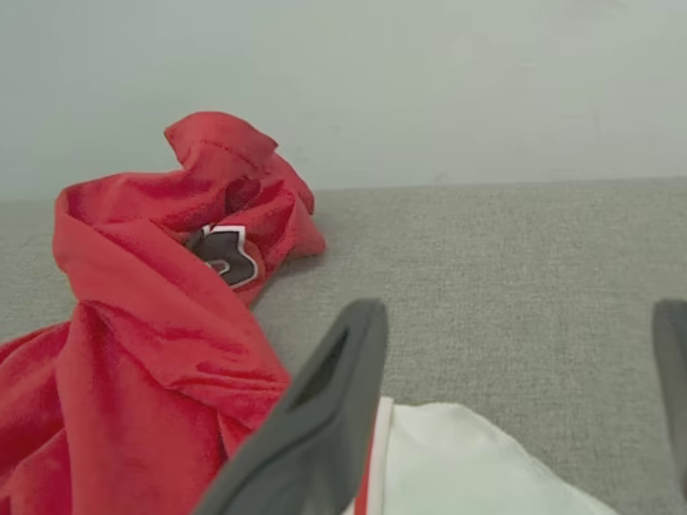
Q1. How far off is the spot at (346, 66) from whoever took this picture (mm)?
A1. About 608 mm

Q2. If you measured from the camera, would the spot at (563, 461) or the spot at (236, 479) be closer?
A2. The spot at (236, 479)

Q3. For this photo, is the spot at (522, 471) or the spot at (212, 397) closer to the camera?
A3. The spot at (522, 471)

Q4. Is the spot at (132, 0) or the spot at (475, 277) the nearer one?
A4. The spot at (475, 277)

Q5. Could you tell me how far apart the spot at (212, 397) and the spot at (522, 471) really are (mm)?
A5. About 118 mm

Q6. Taking depth into account, what's the distance between the spot at (132, 0) and the spot at (346, 66) (mm)?
A6. About 180 mm

Q7. How much distance lies between the spot at (563, 461) and the spot at (475, 277), point to point (mm)?
A7. About 122 mm

